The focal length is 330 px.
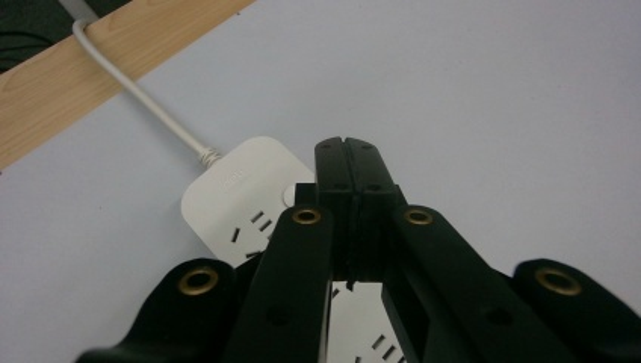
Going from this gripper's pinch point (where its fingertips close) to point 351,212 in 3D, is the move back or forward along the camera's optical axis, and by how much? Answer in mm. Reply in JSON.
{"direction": "back", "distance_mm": 23}

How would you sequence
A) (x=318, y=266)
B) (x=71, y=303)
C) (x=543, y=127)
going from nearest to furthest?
(x=318, y=266) → (x=71, y=303) → (x=543, y=127)

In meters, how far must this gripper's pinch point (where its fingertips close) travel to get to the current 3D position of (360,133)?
0.13

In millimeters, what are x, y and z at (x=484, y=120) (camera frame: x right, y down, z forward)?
(120, -45, 240)

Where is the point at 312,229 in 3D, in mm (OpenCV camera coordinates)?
(-2, 10, 73)

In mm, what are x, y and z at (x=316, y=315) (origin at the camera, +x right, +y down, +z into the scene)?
(-1, 21, 52)

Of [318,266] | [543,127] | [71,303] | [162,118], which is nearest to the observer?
[318,266]

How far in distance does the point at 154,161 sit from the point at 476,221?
0.21 m

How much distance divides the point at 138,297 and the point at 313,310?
0.17 meters

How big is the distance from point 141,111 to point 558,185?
296 mm

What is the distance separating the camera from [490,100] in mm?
247

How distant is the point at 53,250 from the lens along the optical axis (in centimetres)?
19.5

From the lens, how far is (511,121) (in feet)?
0.79

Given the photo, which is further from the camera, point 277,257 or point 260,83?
point 260,83

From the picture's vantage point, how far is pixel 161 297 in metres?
0.06

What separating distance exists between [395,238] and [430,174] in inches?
6.17

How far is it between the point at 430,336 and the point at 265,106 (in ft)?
0.68

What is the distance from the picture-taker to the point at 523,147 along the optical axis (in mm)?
232

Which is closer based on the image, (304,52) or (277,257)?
(277,257)

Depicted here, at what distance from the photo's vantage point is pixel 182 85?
245 millimetres

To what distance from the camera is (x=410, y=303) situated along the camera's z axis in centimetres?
6.9

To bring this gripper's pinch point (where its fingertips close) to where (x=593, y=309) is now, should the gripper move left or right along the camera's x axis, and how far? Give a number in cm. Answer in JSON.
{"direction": "right", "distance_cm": 4.1}

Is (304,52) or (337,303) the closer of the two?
(337,303)

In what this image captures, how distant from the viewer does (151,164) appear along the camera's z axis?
219 mm

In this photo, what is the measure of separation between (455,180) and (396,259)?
6.42 inches

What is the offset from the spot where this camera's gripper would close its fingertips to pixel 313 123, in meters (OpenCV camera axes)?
(-0.010, -0.037, 0.127)

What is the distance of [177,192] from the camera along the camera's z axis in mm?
211
